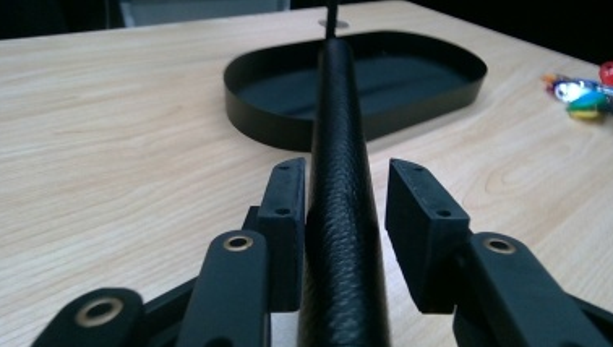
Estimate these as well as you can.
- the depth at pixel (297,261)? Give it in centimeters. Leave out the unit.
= 8.0
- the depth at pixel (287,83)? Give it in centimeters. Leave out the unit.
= 37.6
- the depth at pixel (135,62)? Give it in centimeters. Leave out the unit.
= 38.5
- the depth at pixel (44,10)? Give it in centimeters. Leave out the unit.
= 124.6
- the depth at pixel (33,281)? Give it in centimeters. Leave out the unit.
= 17.8
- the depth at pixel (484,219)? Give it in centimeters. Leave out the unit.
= 23.6
